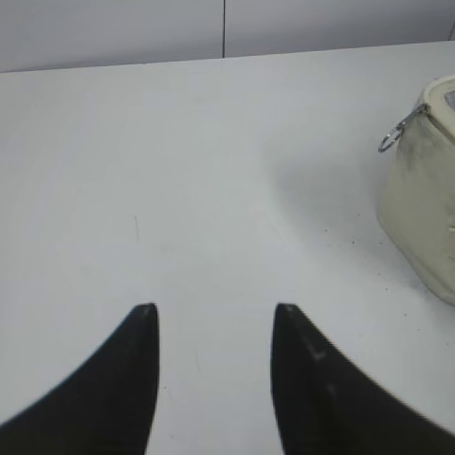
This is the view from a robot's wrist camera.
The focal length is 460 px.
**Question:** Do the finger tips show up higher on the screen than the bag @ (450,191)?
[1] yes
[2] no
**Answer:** 2

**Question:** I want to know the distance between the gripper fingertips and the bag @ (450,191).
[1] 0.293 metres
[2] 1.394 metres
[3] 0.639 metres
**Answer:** 1

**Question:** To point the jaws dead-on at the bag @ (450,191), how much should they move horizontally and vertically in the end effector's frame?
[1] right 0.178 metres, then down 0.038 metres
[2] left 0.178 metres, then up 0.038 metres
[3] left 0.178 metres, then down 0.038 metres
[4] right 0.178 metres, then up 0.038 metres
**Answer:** 1

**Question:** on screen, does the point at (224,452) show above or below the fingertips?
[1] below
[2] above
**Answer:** 1

